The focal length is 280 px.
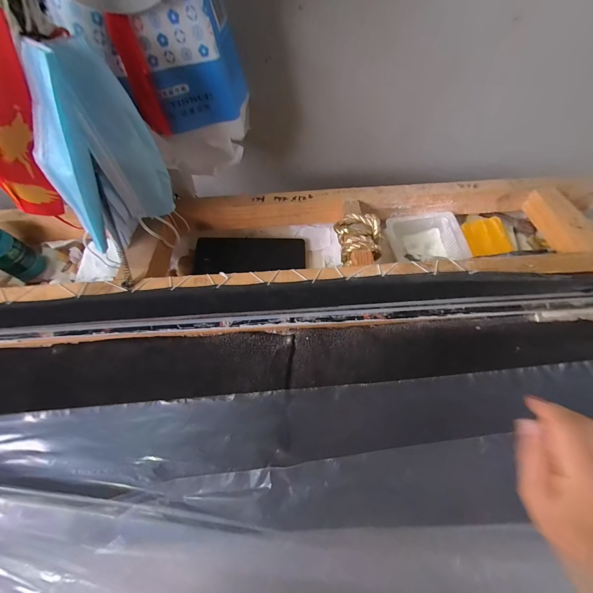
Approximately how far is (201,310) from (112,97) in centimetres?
21.5

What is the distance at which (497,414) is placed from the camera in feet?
1.06

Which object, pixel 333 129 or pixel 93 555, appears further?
pixel 333 129

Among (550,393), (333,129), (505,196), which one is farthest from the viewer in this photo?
(333,129)

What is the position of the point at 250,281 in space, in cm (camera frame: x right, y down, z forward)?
(-5.2, -1.7, 31.6)

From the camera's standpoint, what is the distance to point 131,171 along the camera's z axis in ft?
0.97

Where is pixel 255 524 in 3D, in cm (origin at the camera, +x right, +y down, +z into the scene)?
(-4.2, 23.1, 28.5)

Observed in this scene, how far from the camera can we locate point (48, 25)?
23.3 centimetres

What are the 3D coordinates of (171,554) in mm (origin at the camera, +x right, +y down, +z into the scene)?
(-127, 261, 285)

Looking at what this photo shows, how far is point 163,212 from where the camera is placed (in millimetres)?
356

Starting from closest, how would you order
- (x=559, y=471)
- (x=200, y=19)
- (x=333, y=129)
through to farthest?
(x=559, y=471), (x=200, y=19), (x=333, y=129)

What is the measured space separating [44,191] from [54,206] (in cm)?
3.5

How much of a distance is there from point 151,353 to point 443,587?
419mm

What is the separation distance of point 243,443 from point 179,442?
7.4 cm

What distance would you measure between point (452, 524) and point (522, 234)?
0.40 meters

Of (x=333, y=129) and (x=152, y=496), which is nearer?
(x=152, y=496)

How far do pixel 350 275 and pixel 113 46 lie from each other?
1.088 ft

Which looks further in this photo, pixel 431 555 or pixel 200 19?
pixel 431 555

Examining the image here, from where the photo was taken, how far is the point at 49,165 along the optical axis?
248 mm

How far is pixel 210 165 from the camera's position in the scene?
1.261ft

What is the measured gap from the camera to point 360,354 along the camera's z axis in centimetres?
35.9

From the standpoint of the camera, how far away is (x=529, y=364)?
1.147ft

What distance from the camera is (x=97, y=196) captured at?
28.2cm
